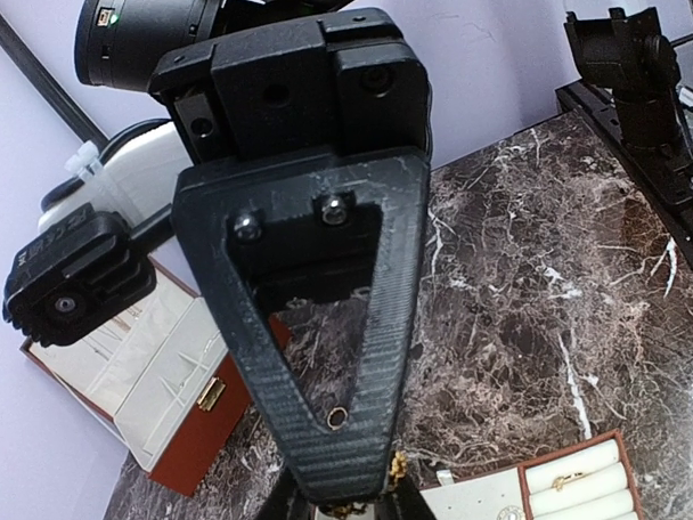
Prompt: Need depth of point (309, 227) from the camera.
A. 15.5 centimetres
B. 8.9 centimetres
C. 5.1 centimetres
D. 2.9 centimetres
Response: B.

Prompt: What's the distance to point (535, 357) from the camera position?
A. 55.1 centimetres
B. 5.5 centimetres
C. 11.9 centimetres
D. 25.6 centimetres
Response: D.

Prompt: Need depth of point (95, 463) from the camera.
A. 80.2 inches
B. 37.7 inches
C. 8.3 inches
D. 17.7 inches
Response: D.

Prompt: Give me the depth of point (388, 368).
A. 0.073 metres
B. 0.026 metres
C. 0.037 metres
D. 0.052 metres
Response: A.

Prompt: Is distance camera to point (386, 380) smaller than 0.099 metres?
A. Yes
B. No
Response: A.

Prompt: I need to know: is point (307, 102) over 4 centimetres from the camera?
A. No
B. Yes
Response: B.

